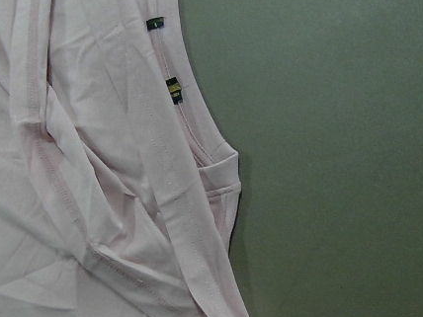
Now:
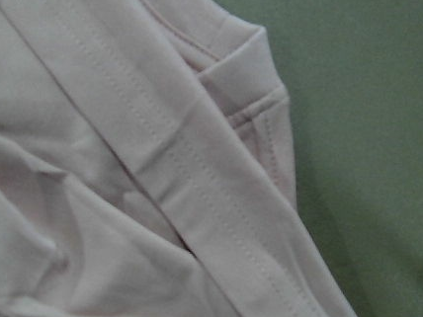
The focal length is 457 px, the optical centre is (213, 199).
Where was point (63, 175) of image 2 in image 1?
[134, 197]
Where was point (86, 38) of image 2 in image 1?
[157, 138]
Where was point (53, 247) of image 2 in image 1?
[121, 227]
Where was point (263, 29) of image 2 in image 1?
[237, 153]
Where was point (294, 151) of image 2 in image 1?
[235, 215]
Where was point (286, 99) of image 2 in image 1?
[238, 190]
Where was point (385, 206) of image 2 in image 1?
[270, 253]
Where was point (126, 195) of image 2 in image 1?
[157, 213]
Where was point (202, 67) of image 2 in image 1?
[205, 164]
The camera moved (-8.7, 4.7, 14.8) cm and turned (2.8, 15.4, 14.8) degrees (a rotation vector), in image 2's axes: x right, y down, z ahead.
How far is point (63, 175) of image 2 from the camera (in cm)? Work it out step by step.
Same point in image 1: (134, 197)
Lens distortion: small
With the camera's turn undone = (134, 197) rotated by (-2.8, -15.4, -14.8) degrees = (4, 259)
Parallax in y = 259 - 175 = 84 px
Pixels from centre = 259 - 199 = 60 px
Depth = (focal length * move down - pixels from centre * move ahead) / parallax = (457 * 4.7 - 60 * 14.8) / 84 = (2147.9 - 888) / 84 = 1259.9 / 84 = 15.0 cm
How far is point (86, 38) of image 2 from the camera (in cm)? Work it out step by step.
Same point in image 1: (157, 138)
Lens distortion: small
With the camera's turn undone = (157, 138) rotated by (-2.8, -15.4, -14.8) degrees = (14, 191)
Parallax in y = 191 - 38 = 153 px
Pixels from centre = 191 - 199 = -8 px
Depth = (focal length * move down - pixels from centre * move ahead) / parallax = (457 * 4.7 - (-8) * 14.8) / 153 = (2147.9 - (-118.4)) / 153 = 2266.3 / 153 = 14.8 cm
